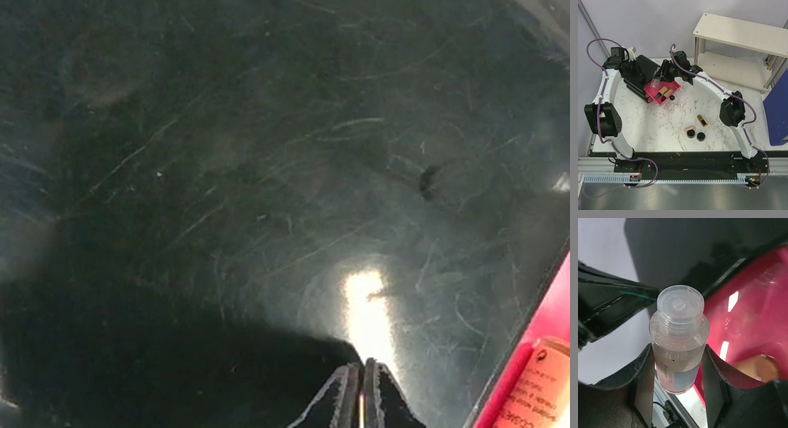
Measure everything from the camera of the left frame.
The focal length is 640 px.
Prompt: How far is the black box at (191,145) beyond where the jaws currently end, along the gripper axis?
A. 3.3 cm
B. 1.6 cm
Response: A

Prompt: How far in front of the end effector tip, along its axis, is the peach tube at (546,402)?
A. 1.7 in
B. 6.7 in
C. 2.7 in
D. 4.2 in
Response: A

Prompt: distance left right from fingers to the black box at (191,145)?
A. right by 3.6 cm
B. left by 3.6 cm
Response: B

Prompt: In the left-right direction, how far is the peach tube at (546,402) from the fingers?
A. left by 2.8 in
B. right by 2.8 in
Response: B

